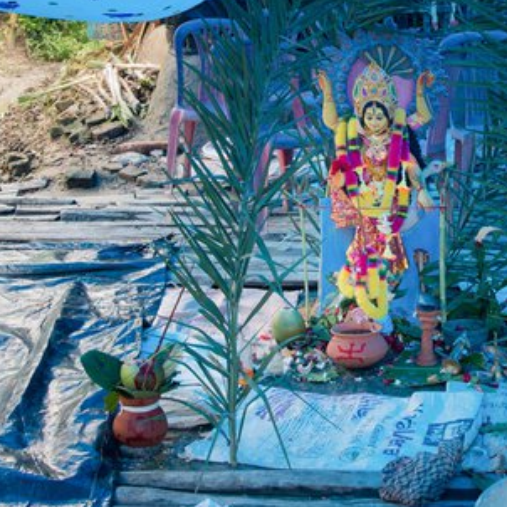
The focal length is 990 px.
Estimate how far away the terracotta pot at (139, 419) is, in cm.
400.8
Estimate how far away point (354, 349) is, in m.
4.664
